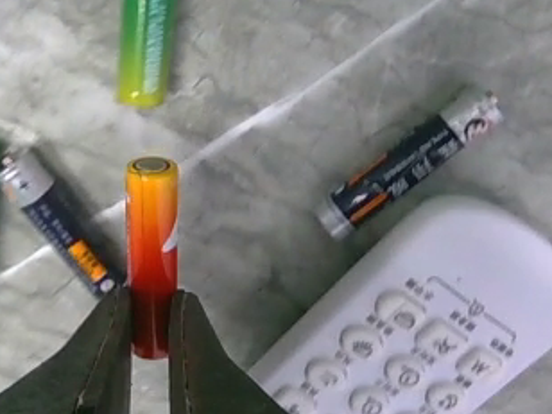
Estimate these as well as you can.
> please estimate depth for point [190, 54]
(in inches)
5.7 in.
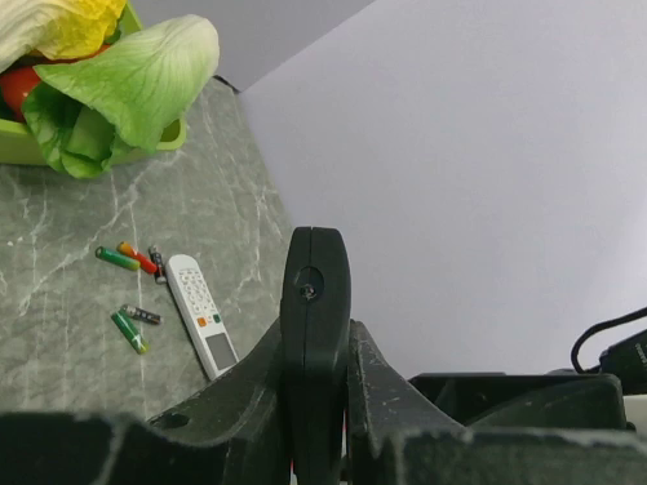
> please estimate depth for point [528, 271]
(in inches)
30.5 in.
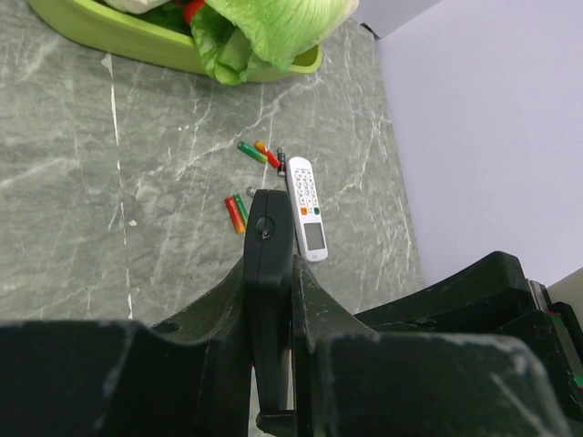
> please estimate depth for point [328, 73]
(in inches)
25.3 in.
